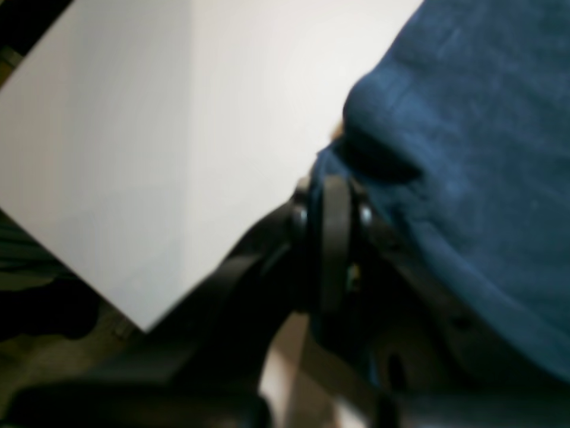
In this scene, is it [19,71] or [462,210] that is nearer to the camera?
[462,210]

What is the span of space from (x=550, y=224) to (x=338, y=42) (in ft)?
0.440

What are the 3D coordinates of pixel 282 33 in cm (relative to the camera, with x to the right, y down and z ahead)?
(-0.1, -9.9, 18.0)

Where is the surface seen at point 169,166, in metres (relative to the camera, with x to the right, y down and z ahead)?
(-0.058, -0.024, 0.172)

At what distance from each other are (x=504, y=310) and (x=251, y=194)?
11.7 centimetres

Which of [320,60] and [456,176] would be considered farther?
[320,60]

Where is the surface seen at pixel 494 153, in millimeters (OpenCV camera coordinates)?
(92, -27, 132)

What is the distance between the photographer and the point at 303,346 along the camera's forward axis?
0.132 metres

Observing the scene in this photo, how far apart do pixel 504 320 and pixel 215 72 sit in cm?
18.2

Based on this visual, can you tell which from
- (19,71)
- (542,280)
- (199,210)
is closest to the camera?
(542,280)

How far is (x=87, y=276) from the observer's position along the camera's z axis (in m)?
0.165

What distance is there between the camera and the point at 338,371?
0.127m

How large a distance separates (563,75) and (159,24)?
21.9 centimetres

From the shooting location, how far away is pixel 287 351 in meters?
0.133

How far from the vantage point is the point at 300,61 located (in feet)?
0.565

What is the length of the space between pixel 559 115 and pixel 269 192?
0.445 ft

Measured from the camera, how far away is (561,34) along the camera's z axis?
14.3 cm

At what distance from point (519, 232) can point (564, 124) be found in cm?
5.5

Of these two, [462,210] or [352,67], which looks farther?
[352,67]

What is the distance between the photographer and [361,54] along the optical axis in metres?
0.165

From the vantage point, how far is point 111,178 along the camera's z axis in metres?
0.177

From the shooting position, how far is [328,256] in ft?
0.315

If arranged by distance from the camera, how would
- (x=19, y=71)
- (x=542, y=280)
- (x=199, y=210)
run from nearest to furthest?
(x=542, y=280) < (x=199, y=210) < (x=19, y=71)
